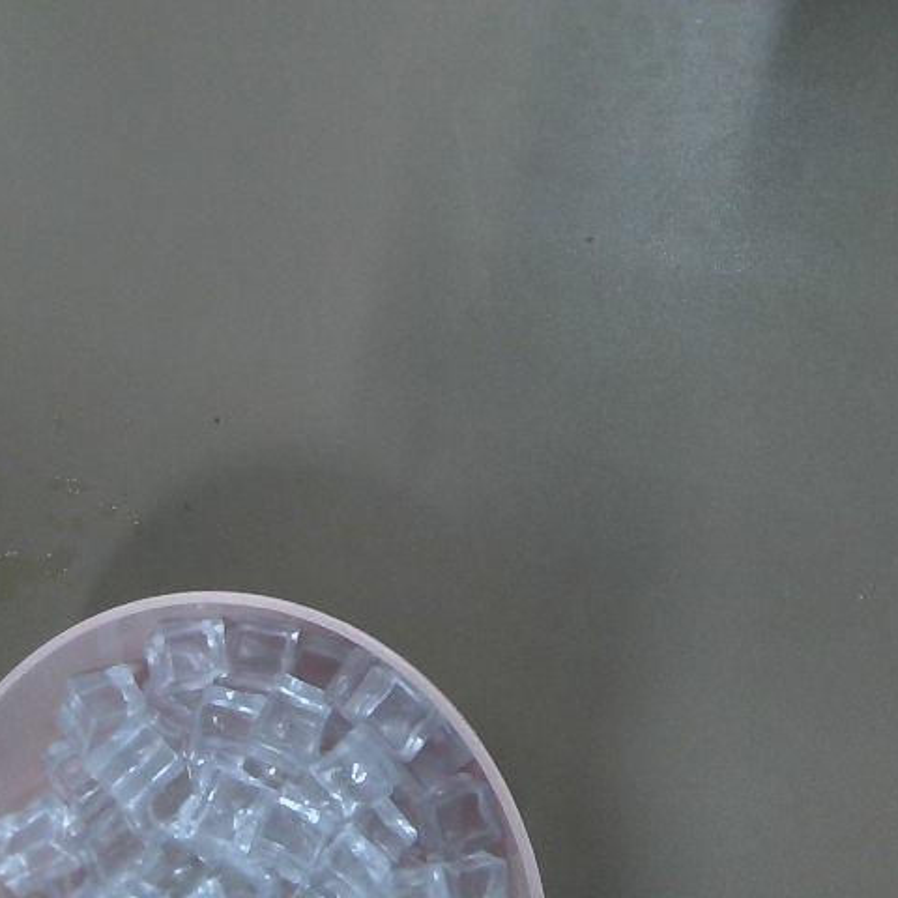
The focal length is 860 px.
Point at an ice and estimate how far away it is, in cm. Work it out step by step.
Location: (259, 646)
Opposite edges: (227, 652), (292, 656)
Span in pixels = sqrt((292 - 227)^2 + (656 - 652)^2) = 65 px
Real span: about 2.3 cm
Distance from the camera = focal length * real span / span in pixels = 860 * 2.3 / 65 = 30.4 cm
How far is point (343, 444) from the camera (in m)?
0.36
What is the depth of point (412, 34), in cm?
37.9
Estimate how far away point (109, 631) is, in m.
0.28
